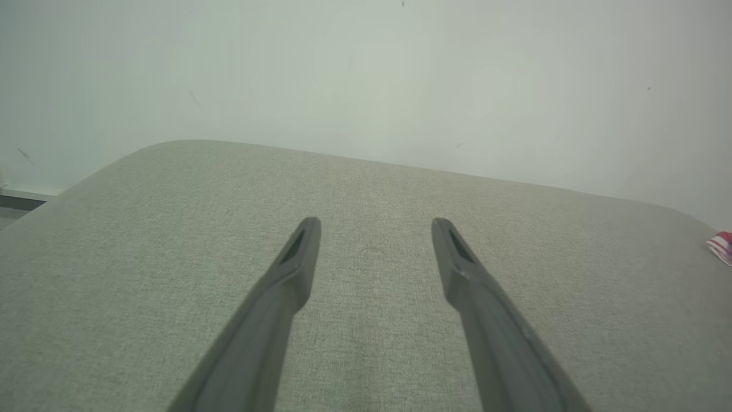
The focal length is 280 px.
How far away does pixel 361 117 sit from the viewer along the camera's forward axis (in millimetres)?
603

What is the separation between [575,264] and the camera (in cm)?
29.0

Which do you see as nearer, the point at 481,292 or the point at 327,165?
the point at 481,292

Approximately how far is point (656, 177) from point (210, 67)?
112.1cm

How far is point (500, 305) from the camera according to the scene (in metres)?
0.07

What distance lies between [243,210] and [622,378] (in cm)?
36.5

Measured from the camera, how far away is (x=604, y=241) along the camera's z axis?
33.9 cm

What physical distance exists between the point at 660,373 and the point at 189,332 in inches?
14.31

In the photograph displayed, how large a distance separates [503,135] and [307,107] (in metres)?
0.45

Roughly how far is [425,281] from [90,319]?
25.3cm

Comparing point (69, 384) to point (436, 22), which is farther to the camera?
point (436, 22)

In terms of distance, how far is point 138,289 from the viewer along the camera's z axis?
0.20 m

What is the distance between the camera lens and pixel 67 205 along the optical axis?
275mm

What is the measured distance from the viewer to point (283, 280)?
3.01 inches

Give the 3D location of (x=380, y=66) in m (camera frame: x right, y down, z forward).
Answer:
(0.028, -0.309, 0.551)

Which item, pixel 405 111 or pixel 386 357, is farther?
pixel 405 111

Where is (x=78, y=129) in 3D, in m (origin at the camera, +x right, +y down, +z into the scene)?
(-0.672, -0.207, 0.599)

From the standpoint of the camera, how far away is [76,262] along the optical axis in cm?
21.4

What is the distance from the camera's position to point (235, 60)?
0.54 metres

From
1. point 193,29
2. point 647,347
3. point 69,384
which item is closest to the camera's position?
point 69,384

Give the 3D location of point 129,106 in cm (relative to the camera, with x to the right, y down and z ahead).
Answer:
(-52.2, -24.7, 57.8)

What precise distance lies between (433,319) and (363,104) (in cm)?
50.0

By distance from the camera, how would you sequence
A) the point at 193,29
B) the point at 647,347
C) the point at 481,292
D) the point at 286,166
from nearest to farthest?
the point at 481,292 → the point at 647,347 → the point at 286,166 → the point at 193,29
